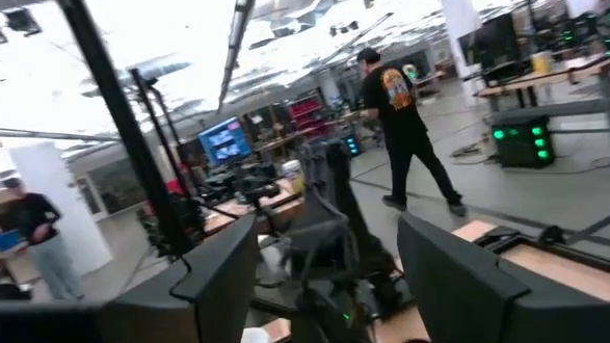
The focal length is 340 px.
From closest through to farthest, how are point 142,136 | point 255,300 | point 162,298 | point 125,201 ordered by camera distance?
point 162,298
point 142,136
point 255,300
point 125,201

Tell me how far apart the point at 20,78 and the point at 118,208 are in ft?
7.435

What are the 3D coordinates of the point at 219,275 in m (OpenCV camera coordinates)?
(-0.017, 0.021, 0.068)

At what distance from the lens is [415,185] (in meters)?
3.886

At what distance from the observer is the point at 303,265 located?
39.4cm

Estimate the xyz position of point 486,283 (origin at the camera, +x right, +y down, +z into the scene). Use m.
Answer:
(0.035, 0.022, 0.065)

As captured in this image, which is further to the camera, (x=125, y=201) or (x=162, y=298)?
(x=125, y=201)

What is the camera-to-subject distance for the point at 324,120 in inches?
223.74

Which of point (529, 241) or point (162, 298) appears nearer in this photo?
point (162, 298)

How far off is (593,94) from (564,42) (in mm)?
601

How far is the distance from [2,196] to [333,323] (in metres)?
6.235

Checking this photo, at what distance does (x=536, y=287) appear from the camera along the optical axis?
62mm

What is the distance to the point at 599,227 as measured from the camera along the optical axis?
2066 mm

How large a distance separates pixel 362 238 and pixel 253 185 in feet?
4.409

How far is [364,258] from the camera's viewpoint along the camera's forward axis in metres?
0.727

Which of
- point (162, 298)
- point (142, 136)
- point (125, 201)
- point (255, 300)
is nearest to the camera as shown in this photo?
point (162, 298)

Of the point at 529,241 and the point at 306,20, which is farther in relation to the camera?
the point at 306,20

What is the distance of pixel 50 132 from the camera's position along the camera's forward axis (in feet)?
16.135

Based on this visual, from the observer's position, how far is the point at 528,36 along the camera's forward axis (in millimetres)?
3551

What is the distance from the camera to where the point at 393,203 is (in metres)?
3.466

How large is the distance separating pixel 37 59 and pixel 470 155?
5.410 meters

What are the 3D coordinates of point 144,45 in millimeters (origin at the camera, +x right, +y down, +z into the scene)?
(-2222, -1752, 4615)

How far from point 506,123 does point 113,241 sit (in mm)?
5787
